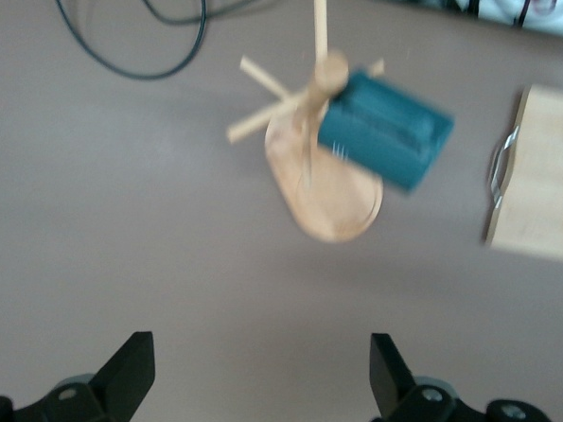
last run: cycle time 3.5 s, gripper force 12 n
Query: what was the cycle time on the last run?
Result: the cycle time was 3.5 s.
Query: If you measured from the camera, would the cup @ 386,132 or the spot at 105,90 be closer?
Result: The cup @ 386,132
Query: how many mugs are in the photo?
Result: there's one mug.
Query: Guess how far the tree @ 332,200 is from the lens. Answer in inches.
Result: 21.5 inches
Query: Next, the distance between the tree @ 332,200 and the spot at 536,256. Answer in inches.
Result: 13.6 inches
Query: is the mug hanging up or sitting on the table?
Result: it's hanging on the wooden rack.
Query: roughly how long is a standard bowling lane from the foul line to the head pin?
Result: it's 60 feet, or about 18.3 metres.
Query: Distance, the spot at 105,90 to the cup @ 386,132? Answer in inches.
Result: 16.7 inches
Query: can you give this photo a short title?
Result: teal mug on a wooden rack
